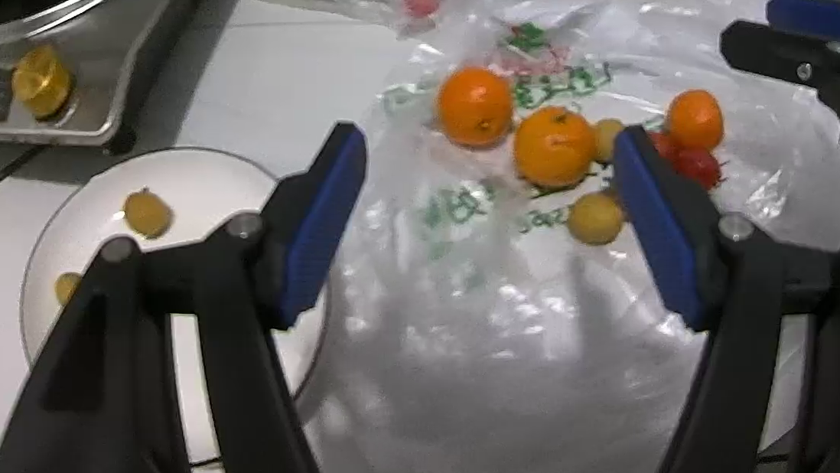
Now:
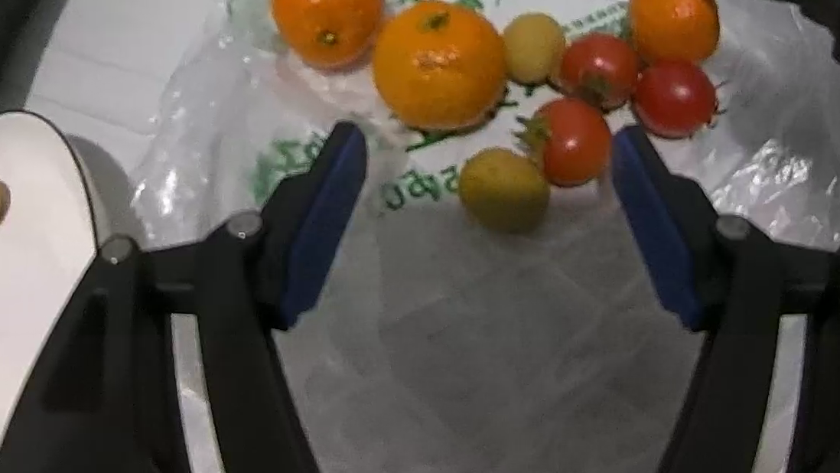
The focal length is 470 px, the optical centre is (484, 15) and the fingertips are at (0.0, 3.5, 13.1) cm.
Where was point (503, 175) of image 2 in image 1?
[598, 207]
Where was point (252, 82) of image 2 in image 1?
[415, 151]
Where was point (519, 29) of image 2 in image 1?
[602, 127]
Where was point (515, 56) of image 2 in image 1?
[599, 143]
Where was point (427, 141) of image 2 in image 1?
[542, 194]
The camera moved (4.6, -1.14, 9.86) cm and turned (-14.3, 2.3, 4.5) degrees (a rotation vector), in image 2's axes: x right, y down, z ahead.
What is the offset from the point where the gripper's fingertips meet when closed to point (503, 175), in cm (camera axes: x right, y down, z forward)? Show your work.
In image 1: (598, 207)
Lens distortion: too large to triangulate
Depth: about 12.6 cm
Right of the camera: about 0.5 cm
Down from the camera: about 4.5 cm
Offset = (right, down, depth) - fingertips = (0.5, 4.5, 12.6) - (0.0, 3.5, 13.1) = (0.5, 1.0, -0.5) cm
Is that point where the fingertips would close? yes
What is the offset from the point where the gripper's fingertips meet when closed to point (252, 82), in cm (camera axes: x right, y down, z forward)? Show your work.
In image 1: (415, 151)
Lens distortion: too large to triangulate
Depth: about 16.7 cm
Right of the camera: about -9.1 cm
Down from the camera: about 2.6 cm
Offset = (right, down, depth) - fingertips = (-9.1, 2.6, 16.7) - (0.0, 3.5, 13.1) = (-9.1, -0.9, 3.6) cm
Is that point where the fingertips would close? no
